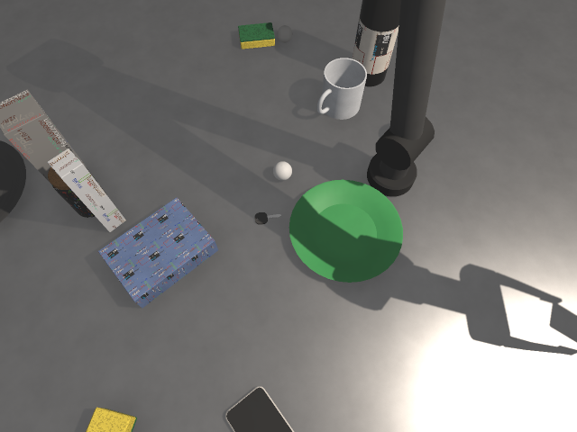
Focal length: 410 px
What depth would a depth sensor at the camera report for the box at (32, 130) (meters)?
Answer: 0.677 metres
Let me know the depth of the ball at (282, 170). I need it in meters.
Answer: 0.841 metres
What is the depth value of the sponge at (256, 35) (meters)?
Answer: 1.037 metres
